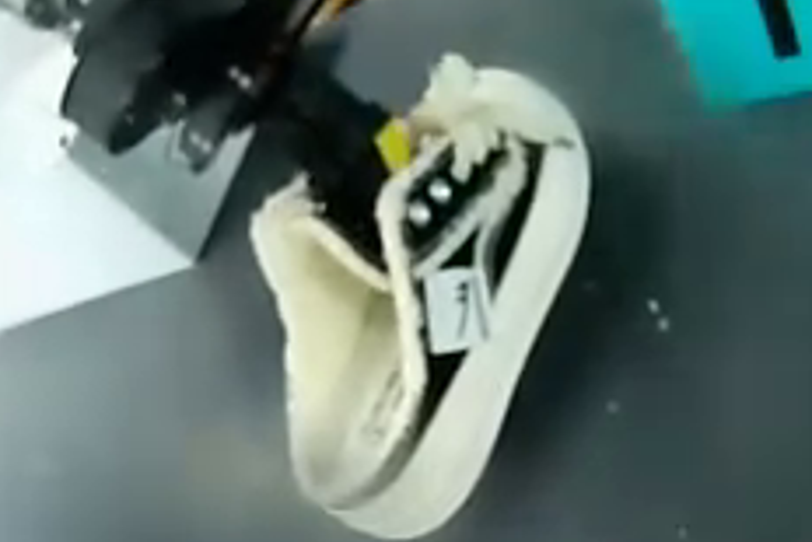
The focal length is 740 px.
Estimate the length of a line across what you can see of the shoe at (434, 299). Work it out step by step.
Physical size ≈ 14.2 cm
Edge pixels: (250, 221), (536, 343)
Apparent size = √((536 - 250)² + (343 - 221)²) = 311 px
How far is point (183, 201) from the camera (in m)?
0.572
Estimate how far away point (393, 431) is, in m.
0.314
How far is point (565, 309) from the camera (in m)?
0.339
